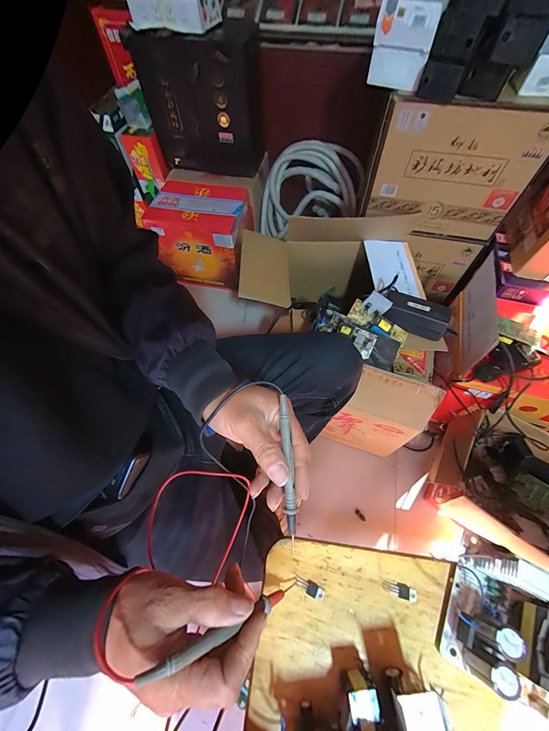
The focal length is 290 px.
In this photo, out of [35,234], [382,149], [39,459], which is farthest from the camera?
[382,149]

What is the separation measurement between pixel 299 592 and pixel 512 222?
1.044m

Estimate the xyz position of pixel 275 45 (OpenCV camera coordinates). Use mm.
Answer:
(3, -963, 864)

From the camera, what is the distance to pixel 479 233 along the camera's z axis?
83.5 centimetres

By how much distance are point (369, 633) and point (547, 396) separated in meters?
0.683

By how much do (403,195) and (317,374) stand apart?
2.121 feet

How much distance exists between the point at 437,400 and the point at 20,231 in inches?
24.91

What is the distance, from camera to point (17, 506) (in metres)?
0.249

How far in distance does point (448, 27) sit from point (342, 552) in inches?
35.67

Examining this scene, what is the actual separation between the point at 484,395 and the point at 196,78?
3.871 ft

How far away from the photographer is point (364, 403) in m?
0.627

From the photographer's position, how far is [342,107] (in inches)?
37.54

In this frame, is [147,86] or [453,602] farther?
[147,86]

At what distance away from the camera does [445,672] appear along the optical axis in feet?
0.821

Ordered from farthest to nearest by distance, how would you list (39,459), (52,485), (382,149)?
(382,149) → (52,485) → (39,459)

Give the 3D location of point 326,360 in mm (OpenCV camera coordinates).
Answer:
(90, -9, 495)

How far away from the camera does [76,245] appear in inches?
9.42

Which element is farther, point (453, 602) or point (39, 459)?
point (453, 602)

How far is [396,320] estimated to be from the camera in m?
0.711

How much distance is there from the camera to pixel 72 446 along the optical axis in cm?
24.7

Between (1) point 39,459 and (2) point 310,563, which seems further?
(2) point 310,563

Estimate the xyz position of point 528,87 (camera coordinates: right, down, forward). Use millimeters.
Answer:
(546, -599, 620)

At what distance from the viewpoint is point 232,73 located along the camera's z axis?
844 mm
